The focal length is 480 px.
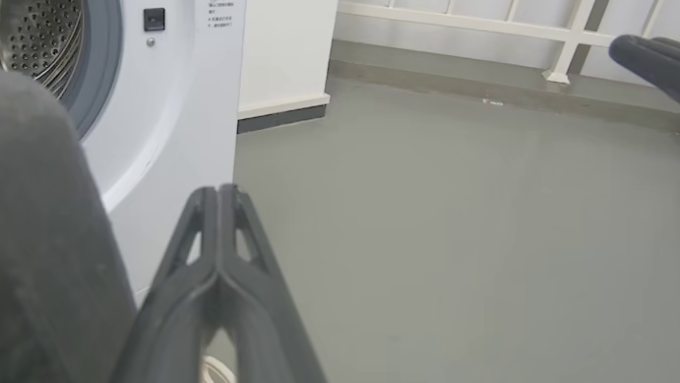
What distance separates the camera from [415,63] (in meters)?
1.827

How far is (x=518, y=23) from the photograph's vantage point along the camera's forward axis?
69.80 inches

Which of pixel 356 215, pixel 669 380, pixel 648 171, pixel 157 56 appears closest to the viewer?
pixel 157 56

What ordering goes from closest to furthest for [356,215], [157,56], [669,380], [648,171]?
[157,56] → [669,380] → [356,215] → [648,171]

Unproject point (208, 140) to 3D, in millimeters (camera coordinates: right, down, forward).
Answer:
(-151, -59, 543)

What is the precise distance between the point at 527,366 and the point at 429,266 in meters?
0.230

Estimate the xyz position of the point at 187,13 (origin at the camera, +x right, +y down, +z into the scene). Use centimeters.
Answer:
(-15.0, -17.8, 45.8)

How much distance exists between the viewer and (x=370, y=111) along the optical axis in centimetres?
153.2

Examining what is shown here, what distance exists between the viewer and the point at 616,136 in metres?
1.630

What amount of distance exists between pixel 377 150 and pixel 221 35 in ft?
2.837

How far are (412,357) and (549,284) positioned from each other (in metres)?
0.346

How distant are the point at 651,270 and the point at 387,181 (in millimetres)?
530

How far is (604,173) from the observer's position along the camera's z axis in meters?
1.408

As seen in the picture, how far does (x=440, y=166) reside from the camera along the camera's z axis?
1.295m

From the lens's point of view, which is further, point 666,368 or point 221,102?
point 666,368

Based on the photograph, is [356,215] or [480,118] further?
[480,118]

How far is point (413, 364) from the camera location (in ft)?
2.503

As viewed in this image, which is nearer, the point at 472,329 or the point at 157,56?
the point at 157,56

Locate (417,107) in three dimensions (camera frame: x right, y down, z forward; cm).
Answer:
(23.7, -26.5, 161.0)

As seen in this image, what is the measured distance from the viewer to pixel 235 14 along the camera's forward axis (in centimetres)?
48.0

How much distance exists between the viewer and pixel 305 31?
1.275m

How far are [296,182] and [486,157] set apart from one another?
0.542 meters

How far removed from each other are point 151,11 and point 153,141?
140mm
